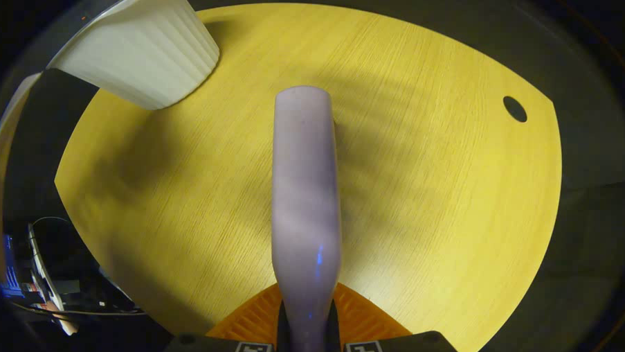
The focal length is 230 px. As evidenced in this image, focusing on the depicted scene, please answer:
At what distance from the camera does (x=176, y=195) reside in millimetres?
191

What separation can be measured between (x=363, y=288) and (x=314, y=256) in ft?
0.374

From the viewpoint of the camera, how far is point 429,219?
0.552 feet

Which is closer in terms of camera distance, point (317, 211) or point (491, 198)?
point (317, 211)

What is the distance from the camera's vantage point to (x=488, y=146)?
0.567 feet

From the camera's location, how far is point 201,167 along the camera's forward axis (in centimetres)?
19.4

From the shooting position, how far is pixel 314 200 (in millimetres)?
91

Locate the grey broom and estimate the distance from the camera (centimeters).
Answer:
[306, 207], 9.0 centimeters

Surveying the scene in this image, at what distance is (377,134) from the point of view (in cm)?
18.5

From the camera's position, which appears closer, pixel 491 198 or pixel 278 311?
pixel 278 311

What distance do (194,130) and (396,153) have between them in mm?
197

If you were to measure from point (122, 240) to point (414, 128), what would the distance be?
14.06 inches

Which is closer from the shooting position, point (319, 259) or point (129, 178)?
point (319, 259)

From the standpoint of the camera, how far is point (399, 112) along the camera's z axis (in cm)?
18.7

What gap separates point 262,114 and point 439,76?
0.194 meters

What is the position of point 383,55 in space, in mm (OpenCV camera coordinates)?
(77, -149, 199)

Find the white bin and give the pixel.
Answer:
[142,55]

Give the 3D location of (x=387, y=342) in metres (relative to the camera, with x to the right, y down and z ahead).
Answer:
(0.029, 0.068, 0.056)

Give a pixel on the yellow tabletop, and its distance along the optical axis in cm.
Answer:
(425, 186), 17.4 cm

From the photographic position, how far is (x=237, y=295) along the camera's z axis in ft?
0.555
